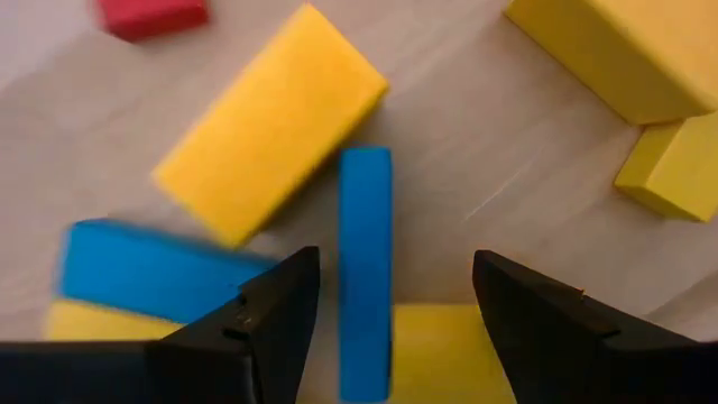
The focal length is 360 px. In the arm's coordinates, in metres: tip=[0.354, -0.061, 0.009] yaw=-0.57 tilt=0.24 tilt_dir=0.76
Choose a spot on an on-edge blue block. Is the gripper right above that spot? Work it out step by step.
On-edge blue block: at (367, 258)
Spot straight below the gripper: (395, 268)
Offset right in the picture ≈ -0.009 m
Offset up in the picture ≈ 0.006 m
Picture right, in the arm's axes = (cos(yaw), sin(yaw)) = (cos(-0.57), sin(-0.57)) = (0.842, -0.540)
Picture up, in the arm's axes = (-sin(yaw), cos(yaw)) = (0.540, 0.842)
Move = offset right * picture right + offset up * picture up = -0.009 * (0.842, -0.540) + 0.006 * (0.540, 0.842) = (-0.004, 0.010) m
Target = tip + move = (0.354, -0.061) + (-0.004, 0.010) = (0.350, -0.051) m
Length of the move = sqrt((-0.004)^2 + 0.010^2) = 0.011 m
Lined up (within 0.02 m)? 0.011 < 0.02, so yes
